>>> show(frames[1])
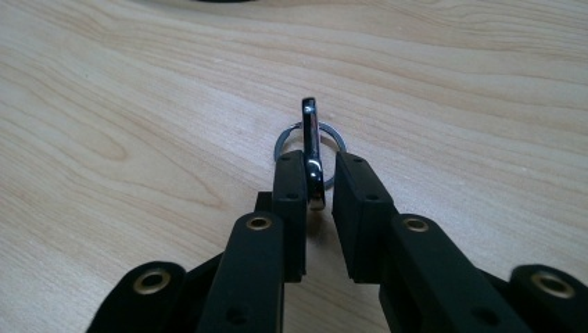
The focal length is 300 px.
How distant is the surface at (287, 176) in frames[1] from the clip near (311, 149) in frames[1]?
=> Just about 0.7 inches.
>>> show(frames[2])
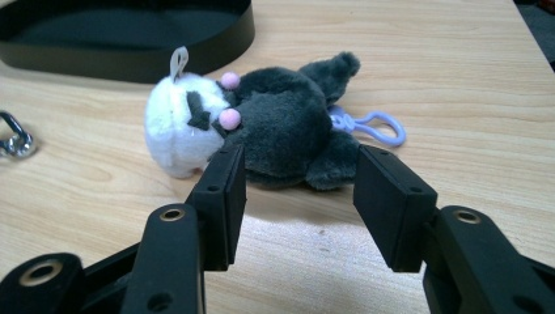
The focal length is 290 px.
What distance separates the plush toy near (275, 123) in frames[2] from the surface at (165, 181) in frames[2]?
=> About 3.2 inches apart.
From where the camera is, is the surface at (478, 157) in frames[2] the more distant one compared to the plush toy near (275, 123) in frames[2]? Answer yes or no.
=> yes
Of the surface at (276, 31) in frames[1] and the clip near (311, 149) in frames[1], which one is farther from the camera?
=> The surface at (276, 31) in frames[1] is the more distant one.
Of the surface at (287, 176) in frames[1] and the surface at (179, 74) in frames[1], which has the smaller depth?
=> It looks like the surface at (287, 176) in frames[1] is nearer.
